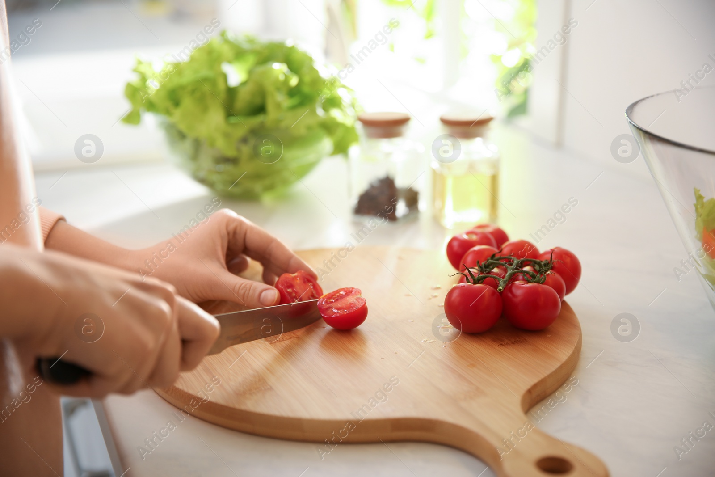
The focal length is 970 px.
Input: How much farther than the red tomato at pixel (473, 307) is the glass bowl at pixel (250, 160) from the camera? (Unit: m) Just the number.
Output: 0.291
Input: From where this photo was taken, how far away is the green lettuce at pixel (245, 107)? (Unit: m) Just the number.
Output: 1.046
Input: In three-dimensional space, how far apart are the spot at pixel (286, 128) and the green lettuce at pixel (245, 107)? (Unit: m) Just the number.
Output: 0.050
